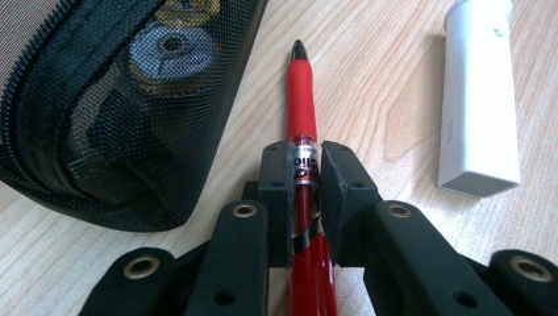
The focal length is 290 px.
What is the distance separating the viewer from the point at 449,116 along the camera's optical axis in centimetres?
11.6

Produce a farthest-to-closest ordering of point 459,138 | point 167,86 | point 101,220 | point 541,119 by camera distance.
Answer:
point 541,119
point 459,138
point 101,220
point 167,86

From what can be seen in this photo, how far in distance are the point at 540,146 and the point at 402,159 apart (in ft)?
0.207

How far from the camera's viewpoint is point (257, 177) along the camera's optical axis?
4.39 inches

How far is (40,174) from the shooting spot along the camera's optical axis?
0.062 m

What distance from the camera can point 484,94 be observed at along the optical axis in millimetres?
107

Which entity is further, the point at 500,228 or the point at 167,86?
the point at 500,228

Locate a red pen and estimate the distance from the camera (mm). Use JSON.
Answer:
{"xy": [300, 111], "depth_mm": 101}

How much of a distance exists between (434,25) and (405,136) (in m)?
0.073

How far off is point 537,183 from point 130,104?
0.149 metres

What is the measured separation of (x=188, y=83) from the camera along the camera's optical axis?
63 mm

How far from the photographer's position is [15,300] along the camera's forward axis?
3.61 inches

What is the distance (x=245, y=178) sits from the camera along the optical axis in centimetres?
11.2

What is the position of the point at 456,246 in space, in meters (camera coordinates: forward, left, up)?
(0.104, -0.065, -0.033)

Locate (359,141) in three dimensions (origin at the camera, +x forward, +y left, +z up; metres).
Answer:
(0.120, -0.035, 0.007)

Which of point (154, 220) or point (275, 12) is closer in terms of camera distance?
point (154, 220)

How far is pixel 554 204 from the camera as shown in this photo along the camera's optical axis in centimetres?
11.2
